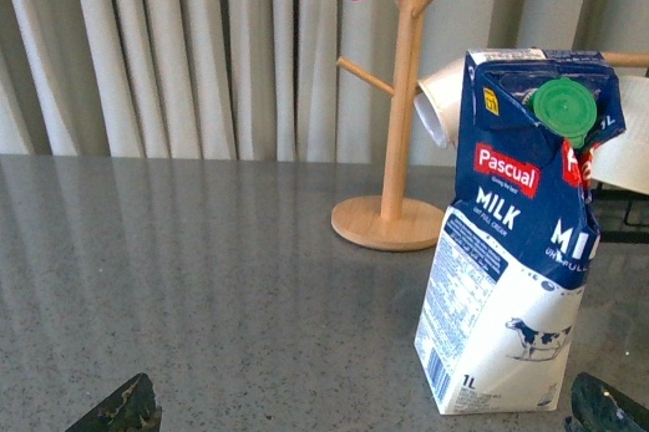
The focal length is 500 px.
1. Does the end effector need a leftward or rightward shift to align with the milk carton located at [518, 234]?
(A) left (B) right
(B)
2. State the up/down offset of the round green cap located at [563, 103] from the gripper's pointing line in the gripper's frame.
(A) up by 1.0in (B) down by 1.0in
(A)
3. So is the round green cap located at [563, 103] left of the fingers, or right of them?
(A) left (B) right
(B)
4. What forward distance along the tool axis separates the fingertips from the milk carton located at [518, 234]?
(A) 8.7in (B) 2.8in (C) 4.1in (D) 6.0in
(D)
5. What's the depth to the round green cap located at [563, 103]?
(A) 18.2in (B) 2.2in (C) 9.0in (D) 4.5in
(C)
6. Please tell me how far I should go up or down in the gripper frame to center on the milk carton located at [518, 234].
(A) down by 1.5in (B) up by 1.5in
(A)
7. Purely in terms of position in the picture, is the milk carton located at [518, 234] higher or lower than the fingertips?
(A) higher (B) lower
(A)
